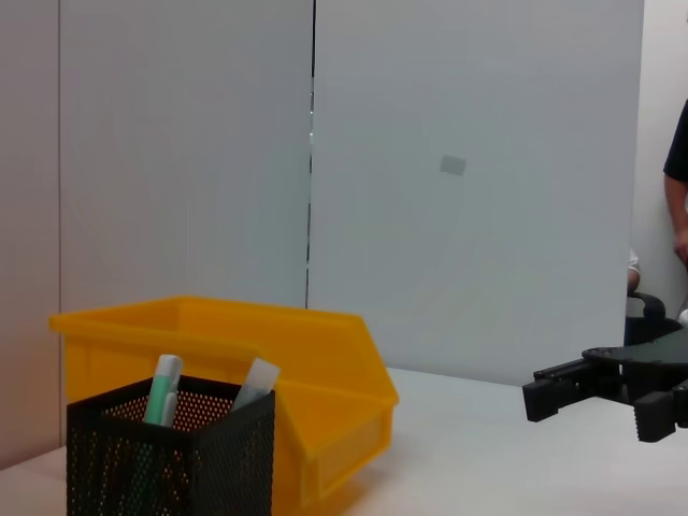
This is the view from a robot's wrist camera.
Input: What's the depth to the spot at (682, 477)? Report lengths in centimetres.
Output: It's about 52.5 cm away.
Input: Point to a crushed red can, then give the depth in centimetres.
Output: I can't answer that: there isn't a crushed red can in the photo.
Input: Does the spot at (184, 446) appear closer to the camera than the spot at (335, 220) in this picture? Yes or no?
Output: yes
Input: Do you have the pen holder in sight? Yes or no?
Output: yes
